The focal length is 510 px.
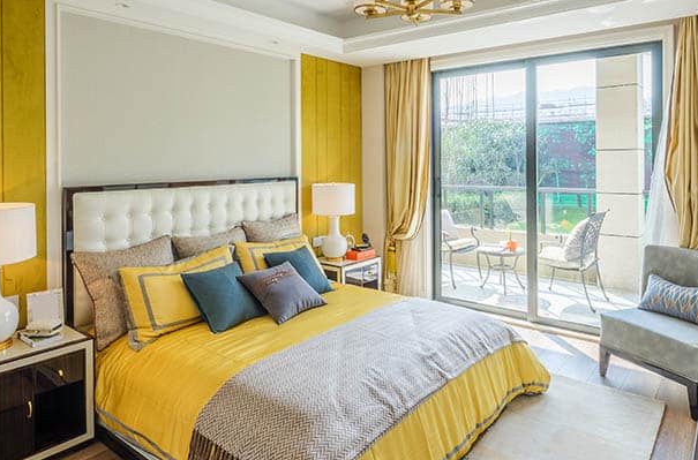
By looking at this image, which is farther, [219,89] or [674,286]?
[219,89]

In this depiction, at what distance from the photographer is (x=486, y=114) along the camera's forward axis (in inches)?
186

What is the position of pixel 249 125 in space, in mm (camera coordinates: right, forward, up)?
(-805, 4201, 861)

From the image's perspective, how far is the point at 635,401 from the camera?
314 cm

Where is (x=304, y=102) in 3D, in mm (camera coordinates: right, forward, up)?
(-404, 4639, 1167)

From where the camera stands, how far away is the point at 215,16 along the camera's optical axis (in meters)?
3.47

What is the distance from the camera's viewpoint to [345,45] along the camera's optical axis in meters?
4.54

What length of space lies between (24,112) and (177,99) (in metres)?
0.98

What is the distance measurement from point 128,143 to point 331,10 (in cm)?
207

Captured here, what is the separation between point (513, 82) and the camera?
14.8ft

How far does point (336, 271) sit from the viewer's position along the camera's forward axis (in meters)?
4.51

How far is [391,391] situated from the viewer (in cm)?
227

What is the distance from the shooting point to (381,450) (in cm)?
207

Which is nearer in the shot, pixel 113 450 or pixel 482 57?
pixel 113 450

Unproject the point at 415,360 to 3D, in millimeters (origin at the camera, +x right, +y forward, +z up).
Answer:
(331, 2516, -635)

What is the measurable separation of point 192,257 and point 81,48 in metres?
1.45

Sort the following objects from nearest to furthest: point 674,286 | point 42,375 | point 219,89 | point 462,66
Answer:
point 42,375 → point 674,286 → point 219,89 → point 462,66

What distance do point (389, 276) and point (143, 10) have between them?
3254 mm

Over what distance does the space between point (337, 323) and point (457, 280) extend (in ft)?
8.14

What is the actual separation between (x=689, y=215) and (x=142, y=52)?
3.94m

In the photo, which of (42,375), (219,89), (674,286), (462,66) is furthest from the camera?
(462,66)

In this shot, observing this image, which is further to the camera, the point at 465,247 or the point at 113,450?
the point at 465,247

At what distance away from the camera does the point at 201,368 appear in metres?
2.48
